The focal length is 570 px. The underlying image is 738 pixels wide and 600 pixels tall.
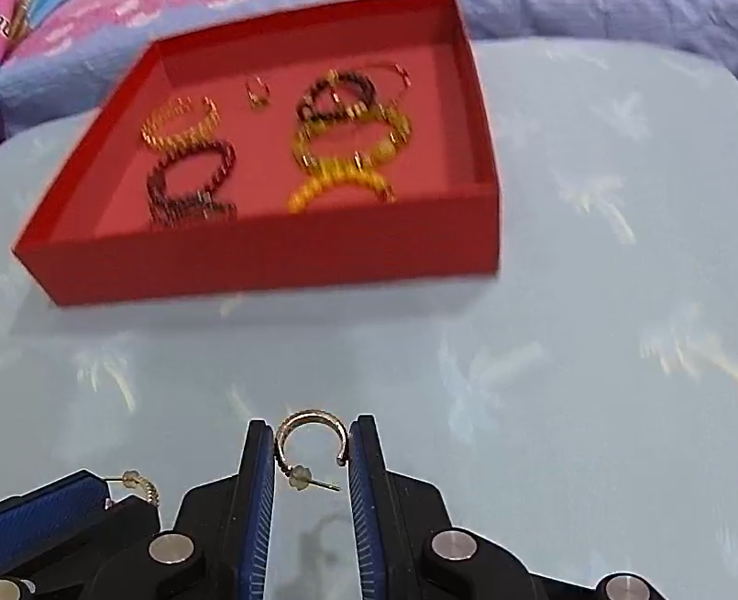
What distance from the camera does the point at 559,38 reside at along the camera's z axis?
0.391 m

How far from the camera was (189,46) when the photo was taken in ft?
1.327

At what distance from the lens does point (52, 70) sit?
0.474 metres

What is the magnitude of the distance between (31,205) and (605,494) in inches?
16.15

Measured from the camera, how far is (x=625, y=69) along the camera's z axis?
34.9cm

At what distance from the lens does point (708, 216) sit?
0.253 metres

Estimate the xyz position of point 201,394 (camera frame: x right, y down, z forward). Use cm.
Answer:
(-7.2, 4.1, 23.7)

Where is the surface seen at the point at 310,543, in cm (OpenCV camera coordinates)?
(-1.9, 8.6, 18.8)

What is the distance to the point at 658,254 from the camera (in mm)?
243

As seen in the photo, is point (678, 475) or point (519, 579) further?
point (678, 475)

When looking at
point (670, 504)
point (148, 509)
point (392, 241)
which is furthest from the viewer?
point (392, 241)

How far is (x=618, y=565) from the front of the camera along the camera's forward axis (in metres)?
0.164

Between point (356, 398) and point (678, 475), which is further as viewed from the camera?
point (356, 398)

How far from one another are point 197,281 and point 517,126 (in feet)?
0.666

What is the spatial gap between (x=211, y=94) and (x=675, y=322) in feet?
1.183

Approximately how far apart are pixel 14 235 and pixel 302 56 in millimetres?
255

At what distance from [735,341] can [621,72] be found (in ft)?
0.731

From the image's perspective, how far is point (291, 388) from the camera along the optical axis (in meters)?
0.232

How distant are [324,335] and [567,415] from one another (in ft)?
0.354

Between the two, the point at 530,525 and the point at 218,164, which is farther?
the point at 218,164

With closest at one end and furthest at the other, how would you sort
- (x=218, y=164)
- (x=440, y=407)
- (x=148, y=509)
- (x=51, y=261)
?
(x=148, y=509), (x=440, y=407), (x=51, y=261), (x=218, y=164)

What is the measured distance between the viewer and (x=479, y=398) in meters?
0.215

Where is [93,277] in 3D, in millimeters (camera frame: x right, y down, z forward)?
(-139, -12, 265)
